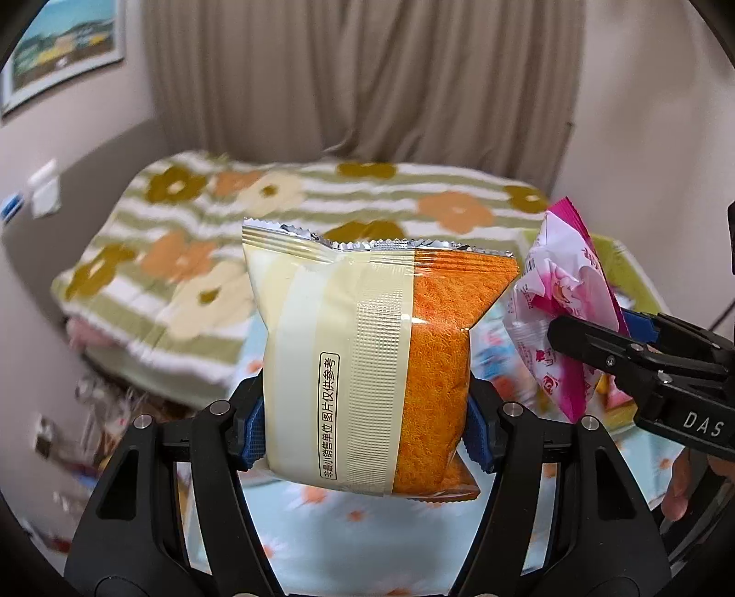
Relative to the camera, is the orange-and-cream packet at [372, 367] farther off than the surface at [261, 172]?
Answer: No.
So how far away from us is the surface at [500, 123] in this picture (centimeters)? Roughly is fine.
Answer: 116
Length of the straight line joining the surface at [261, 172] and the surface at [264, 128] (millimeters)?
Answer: 327
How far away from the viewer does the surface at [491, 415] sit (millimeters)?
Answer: 74
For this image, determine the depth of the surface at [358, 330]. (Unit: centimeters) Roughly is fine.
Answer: 7
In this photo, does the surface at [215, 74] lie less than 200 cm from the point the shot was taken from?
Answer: Yes.
